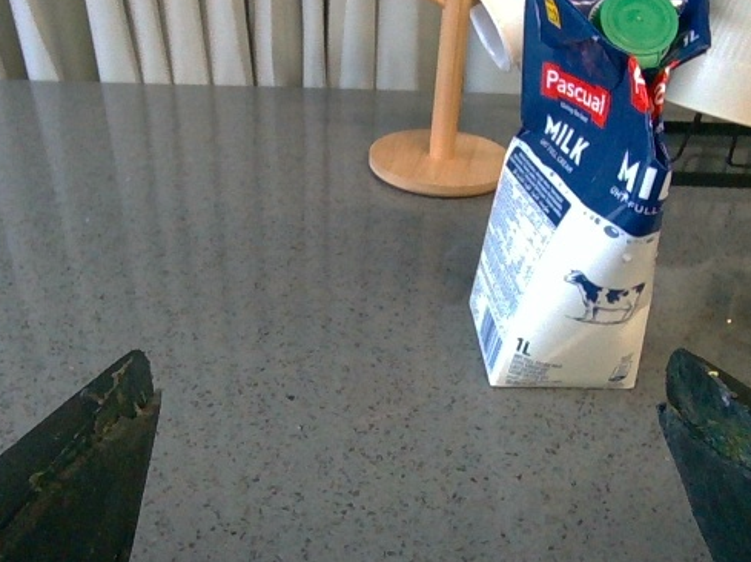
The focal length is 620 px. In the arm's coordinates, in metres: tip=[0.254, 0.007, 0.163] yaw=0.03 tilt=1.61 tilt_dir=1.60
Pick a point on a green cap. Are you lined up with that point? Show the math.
Green cap: pixel (636, 17)
Spot straight below the gripper: below the picture
Error right in the picture ≈ 0.101 m
Error up in the picture ≈ 0.162 m
Picture right, in the arm's axes = (cos(yaw), sin(yaw)) = (cos(0.03), sin(0.03)) = (1.000, 0.030)
Picture up, in the arm's axes = (-sin(yaw), cos(yaw)) = (-0.030, 1.000)
Move = error right · picture right + error up · picture up = 0.101 · (1.000, 0.030) + 0.162 · (-0.030, 1.000) = (0.096, 0.165) m
Target = tip + move = (0.254, 0.007) + (0.096, 0.165) = (0.350, 0.172) m
Length of the move = √(0.096² + 0.165²) = 0.191 m
Lined up (within 0.02 m)? 0.191 ≥ 0.02, so no
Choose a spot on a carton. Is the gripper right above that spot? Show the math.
Carton: pixel (561, 297)
Spot straight below the gripper: below the picture
Error right in the picture ≈ 0.088 m
Error up in the picture ≈ 0.141 m
Picture right, in the arm's axes = (cos(yaw), sin(yaw)) = (cos(0.03), sin(0.03)) = (1.000, 0.030)
Picture up, in the arm's axes = (-sin(yaw), cos(yaw)) = (-0.030, 1.000)
Move = error right · picture right + error up · picture up = 0.088 · (1.000, 0.030) + 0.141 · (-0.030, 1.000) = (0.084, 0.144) m
Target = tip + move = (0.254, 0.007) + (0.084, 0.144) = (0.338, 0.151) m
Length of the move = √(0.084² + 0.144²) = 0.167 m
Lined up (within 0.02 m)? 0.167 ≥ 0.02, so no
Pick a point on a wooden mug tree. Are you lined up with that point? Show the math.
Wooden mug tree: pixel (438, 160)
Spot straight below the gripper: below the picture
Error right in the picture ≈ 0.076 m
Error up in the picture ≈ 0.414 m
Picture right, in the arm's axes = (cos(yaw), sin(yaw)) = (cos(0.03), sin(0.03)) = (1.000, 0.030)
Picture up, in the arm's axes = (-sin(yaw), cos(yaw)) = (-0.030, 1.000)
Move = error right · picture right + error up · picture up = 0.076 · (1.000, 0.030) + 0.414 · (-0.030, 1.000) = (0.064, 0.416) m
Target = tip + move = (0.254, 0.007) + (0.064, 0.416) = (0.318, 0.423) m
Length of the move = √(0.064² + 0.416²) = 0.421 m
Lined up (within 0.02 m)? 0.421 ≥ 0.02, so no
